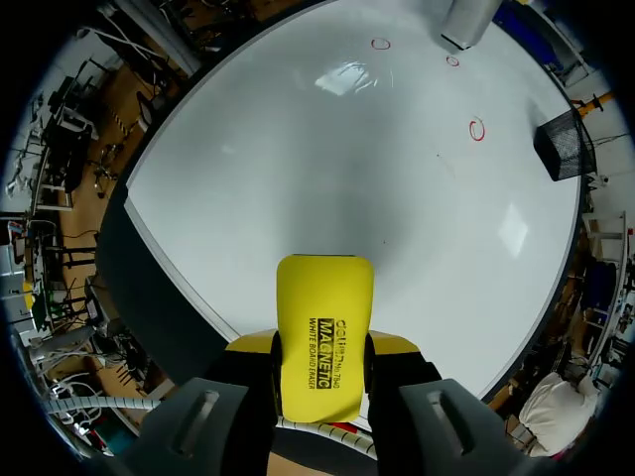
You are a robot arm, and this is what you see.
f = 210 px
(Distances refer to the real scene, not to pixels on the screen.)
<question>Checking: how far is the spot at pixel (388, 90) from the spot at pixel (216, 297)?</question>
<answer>Approx. 280 mm</answer>
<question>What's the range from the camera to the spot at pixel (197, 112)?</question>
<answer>Approx. 185 mm</answer>
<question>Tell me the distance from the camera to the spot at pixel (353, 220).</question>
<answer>Approx. 177 mm</answer>
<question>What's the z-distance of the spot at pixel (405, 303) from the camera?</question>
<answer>Approx. 176 mm</answer>
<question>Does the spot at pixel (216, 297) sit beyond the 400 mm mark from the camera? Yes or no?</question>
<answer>No</answer>
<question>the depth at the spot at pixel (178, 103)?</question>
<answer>Approx. 187 mm</answer>
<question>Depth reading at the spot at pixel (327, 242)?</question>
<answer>Approx. 179 mm</answer>
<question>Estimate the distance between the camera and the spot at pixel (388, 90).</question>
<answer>Approx. 172 mm</answer>
